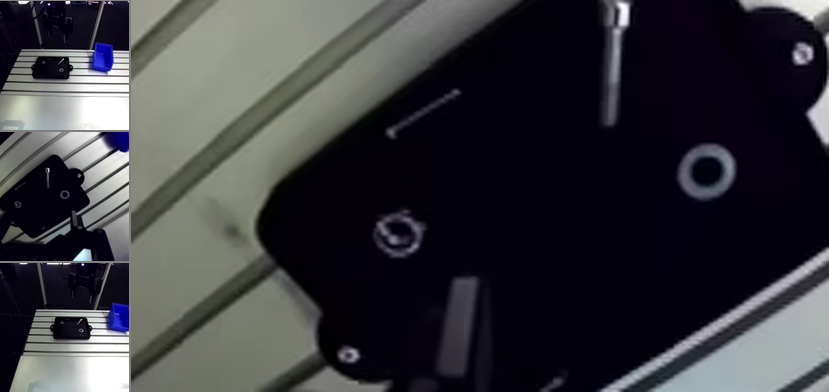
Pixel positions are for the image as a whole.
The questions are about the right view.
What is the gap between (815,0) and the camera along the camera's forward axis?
298 millimetres

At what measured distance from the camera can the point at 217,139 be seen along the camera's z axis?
13.09 inches

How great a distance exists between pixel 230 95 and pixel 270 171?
0.116 ft

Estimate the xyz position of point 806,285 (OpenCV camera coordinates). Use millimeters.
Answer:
(144, 40, 352)

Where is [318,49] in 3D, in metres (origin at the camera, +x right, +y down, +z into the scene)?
(-0.061, -0.055, 0.308)

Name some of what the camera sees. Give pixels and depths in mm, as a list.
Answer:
- tray (491,213): 325 mm

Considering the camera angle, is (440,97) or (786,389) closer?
(440,97)

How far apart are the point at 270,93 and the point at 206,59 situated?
2.9 centimetres

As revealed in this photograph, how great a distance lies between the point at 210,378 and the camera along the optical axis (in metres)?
0.373

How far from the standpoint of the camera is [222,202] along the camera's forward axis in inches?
13.25

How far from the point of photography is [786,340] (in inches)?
14.31

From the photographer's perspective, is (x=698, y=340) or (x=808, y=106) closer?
(x=808, y=106)

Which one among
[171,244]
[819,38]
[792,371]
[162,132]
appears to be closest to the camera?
[819,38]

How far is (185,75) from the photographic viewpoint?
1.025ft

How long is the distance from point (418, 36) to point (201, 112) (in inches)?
3.61

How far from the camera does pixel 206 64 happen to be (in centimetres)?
31.1

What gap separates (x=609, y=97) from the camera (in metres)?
0.302

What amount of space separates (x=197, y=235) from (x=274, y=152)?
0.053 meters
